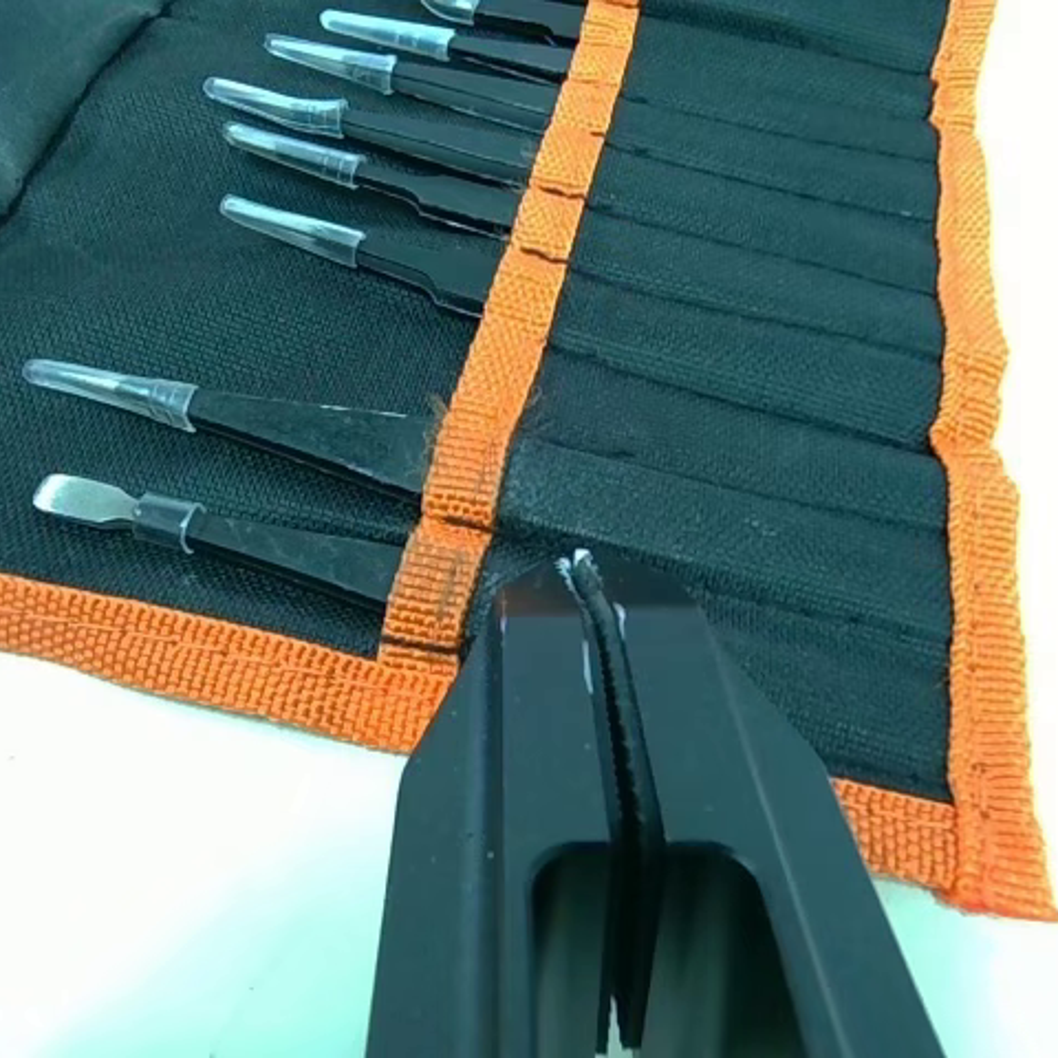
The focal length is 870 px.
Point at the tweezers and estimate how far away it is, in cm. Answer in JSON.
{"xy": [499, 155], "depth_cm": 13.8}
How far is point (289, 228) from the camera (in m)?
0.127
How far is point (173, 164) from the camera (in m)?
0.136
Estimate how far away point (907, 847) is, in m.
0.091
